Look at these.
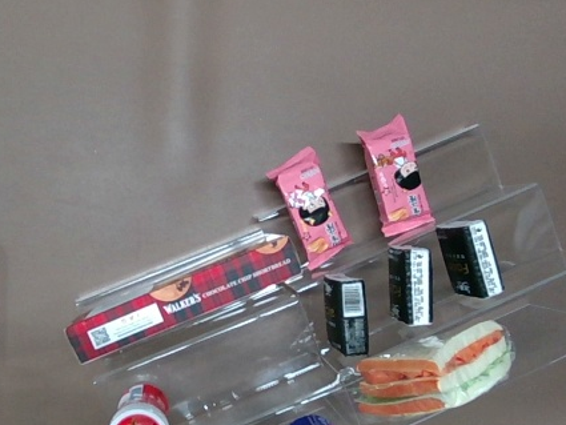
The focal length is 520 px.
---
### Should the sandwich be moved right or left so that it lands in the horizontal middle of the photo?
left

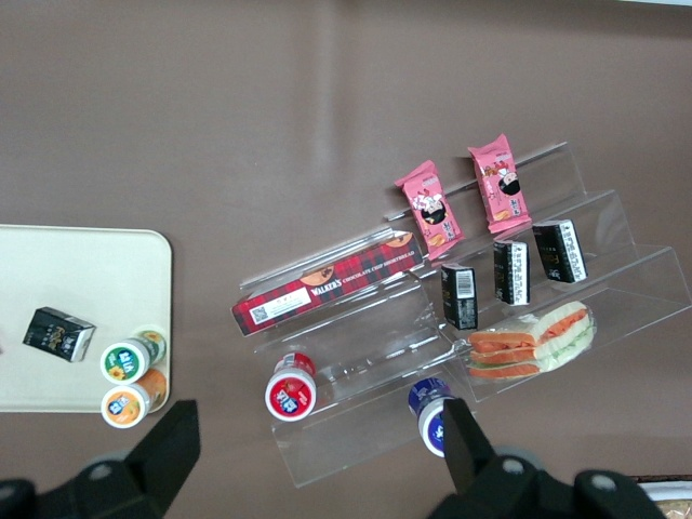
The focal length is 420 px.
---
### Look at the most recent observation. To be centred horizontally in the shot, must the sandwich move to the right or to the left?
left

